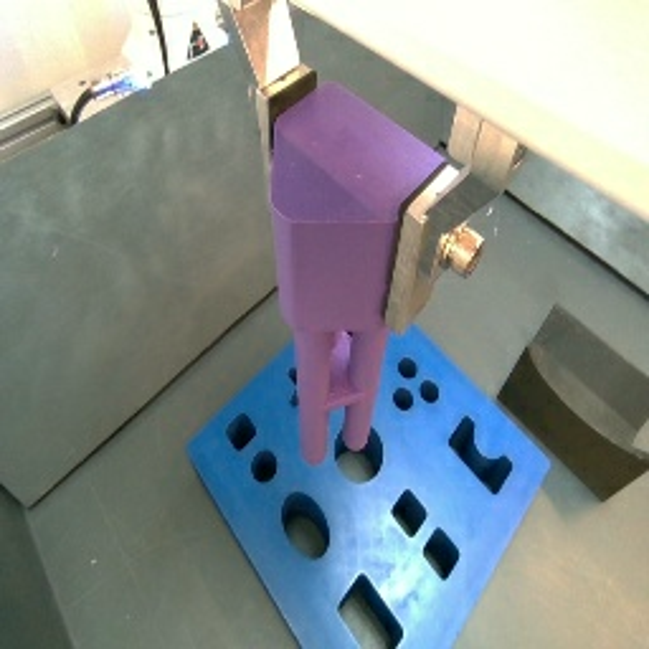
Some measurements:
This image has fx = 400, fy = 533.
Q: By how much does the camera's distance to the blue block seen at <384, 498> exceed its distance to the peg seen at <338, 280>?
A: 7.2 in.
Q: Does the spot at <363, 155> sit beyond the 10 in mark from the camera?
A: No.
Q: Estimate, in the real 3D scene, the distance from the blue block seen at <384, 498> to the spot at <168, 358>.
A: 9.4 in.
